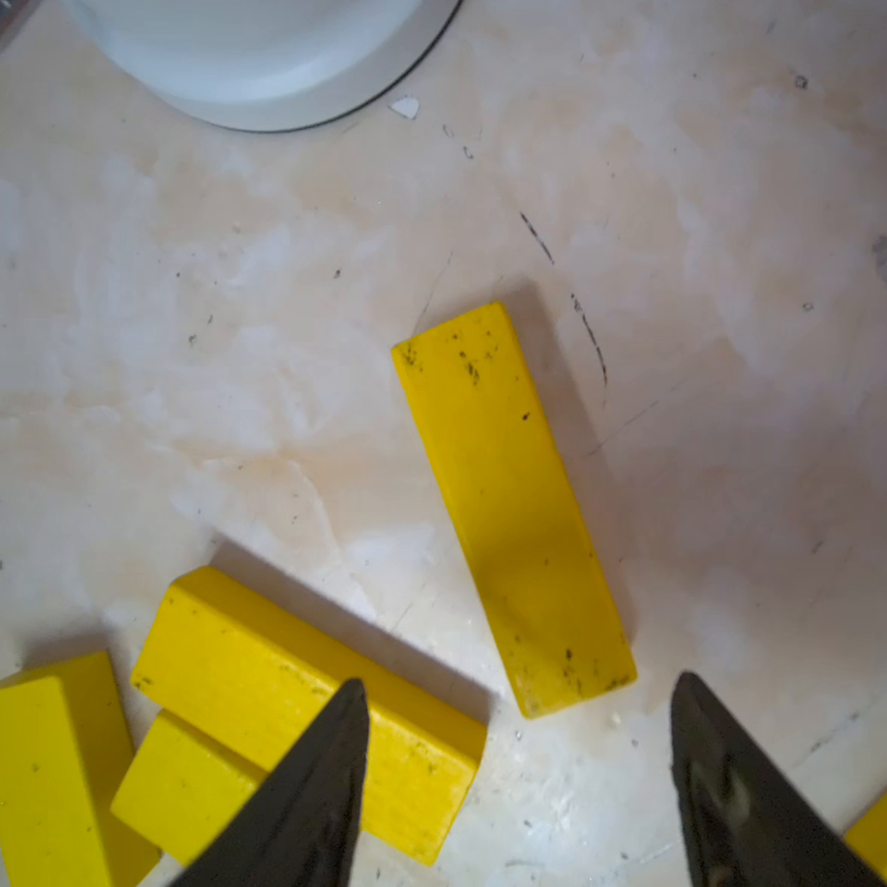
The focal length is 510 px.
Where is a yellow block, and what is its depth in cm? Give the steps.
Location: (238, 667)
Endpoints: (155, 621), (462, 800)
Size in pixels = √((462 − 155)² + (800 − 621)²) = 355 px
Real size ≈ 8.9 cm
Depth = focal length × real size ÷ size in pixels = 510 × 8.9 ÷ 355 = 12.8 cm
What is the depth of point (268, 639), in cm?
13.1
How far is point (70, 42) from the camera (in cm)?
14.6
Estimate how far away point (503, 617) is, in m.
0.124
